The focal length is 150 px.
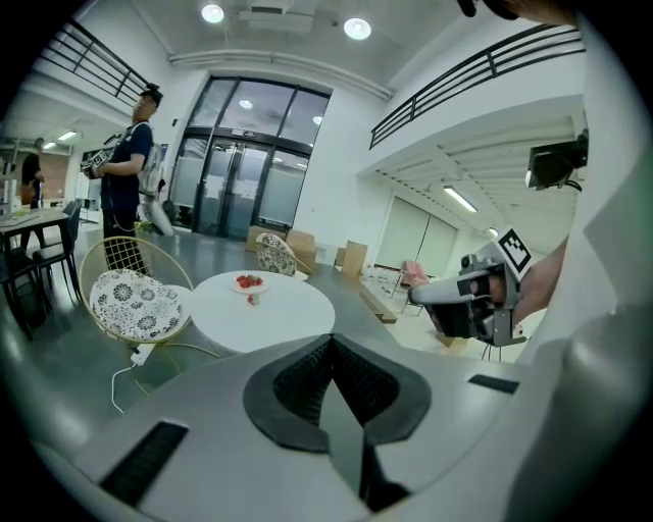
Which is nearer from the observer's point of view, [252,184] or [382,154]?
[382,154]

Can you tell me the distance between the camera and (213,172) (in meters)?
3.010

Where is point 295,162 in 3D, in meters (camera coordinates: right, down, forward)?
(-0.830, -2.415, 3.399)

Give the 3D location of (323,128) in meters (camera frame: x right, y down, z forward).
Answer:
(-0.123, -3.179, 3.070)

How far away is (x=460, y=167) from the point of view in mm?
1939

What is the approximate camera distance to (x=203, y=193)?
3.079 meters

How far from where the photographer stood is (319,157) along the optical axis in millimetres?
3266

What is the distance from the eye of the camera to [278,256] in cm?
104.0

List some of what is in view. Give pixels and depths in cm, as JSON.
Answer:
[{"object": "loose strawberry", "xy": [251, 299], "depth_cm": 45.3}]

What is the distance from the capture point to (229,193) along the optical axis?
3253 mm

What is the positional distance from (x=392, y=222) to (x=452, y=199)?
72.45 inches

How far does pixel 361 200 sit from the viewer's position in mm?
3767

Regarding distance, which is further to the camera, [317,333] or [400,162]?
[400,162]

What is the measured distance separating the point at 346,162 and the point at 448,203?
331.6cm

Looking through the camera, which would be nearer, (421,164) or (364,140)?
(421,164)

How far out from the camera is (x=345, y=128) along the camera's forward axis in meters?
3.134

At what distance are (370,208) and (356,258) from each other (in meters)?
1.380

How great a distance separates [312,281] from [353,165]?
9.788ft
